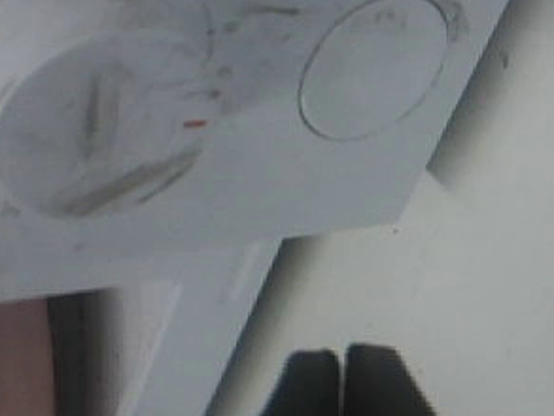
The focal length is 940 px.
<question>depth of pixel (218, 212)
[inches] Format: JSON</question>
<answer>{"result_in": 7.7}</answer>
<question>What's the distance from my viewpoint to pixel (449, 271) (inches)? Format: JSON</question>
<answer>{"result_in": 9.5}</answer>
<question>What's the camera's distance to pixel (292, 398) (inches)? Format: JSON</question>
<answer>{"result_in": 4.0}</answer>
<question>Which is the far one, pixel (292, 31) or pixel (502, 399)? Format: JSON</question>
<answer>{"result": "pixel (502, 399)"}</answer>
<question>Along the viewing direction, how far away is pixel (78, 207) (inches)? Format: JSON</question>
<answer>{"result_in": 6.0}</answer>
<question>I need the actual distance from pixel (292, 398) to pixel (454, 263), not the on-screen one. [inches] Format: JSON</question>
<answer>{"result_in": 5.7}</answer>
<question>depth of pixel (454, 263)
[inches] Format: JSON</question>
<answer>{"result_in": 9.5}</answer>
